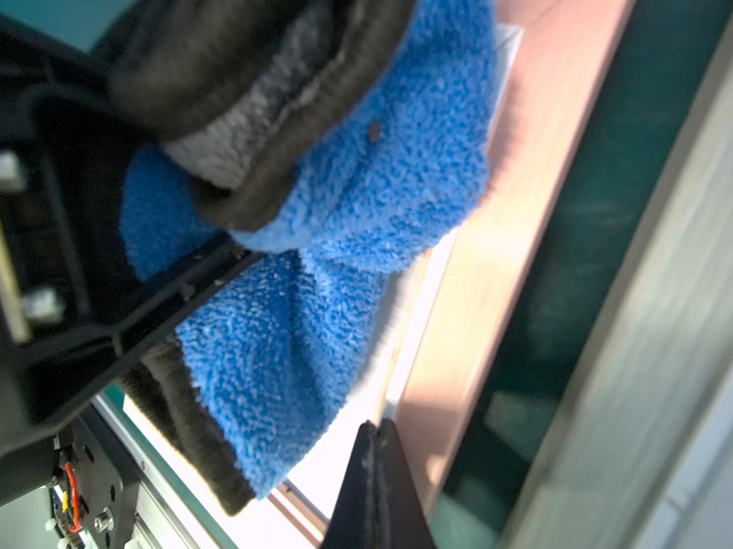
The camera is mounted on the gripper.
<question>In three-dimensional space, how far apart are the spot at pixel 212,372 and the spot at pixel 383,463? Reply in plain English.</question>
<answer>It comes to 4.3cm.</answer>
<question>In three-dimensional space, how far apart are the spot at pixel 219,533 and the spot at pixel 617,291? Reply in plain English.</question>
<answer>It comes to 18.9cm.</answer>
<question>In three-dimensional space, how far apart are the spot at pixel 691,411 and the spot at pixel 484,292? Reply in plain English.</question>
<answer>It comes to 4.6cm.</answer>
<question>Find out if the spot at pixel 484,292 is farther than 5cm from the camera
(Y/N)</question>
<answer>Y.</answer>
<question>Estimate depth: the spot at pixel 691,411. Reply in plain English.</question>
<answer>It's 7.1cm away.</answer>
